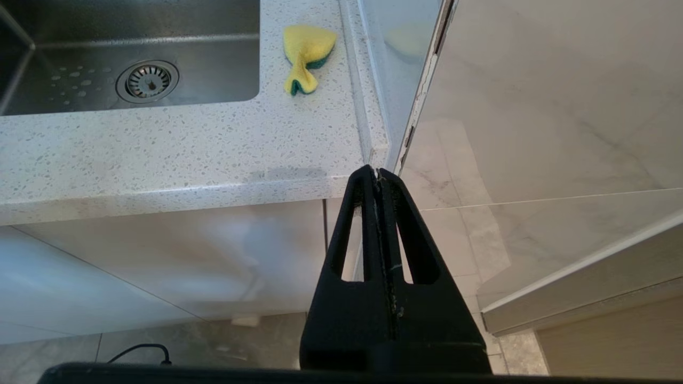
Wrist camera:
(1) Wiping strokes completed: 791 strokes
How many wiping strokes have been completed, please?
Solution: 791 strokes.
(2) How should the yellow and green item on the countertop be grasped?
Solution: Gently, by its narrow middle.
(3) distance from camera to the sponge @ column 307, row 53? Tell me briefly.
Solution: It's about 14.2 inches away.
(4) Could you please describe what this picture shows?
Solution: The picture shows a black gripper in front of a speckled white countertop, with a metal sink and a yellow and green sponge on it, beside pale marbled panels.
(5) At what distance from the camera does point column 99, row 85 appear? Tell me briefly.
Solution: Close to 25.5 inches.
(6) distance from point column 536, row 120 to the sponge @ column 307, row 53? Tell me briefly.
Solution: ~9.0 inches
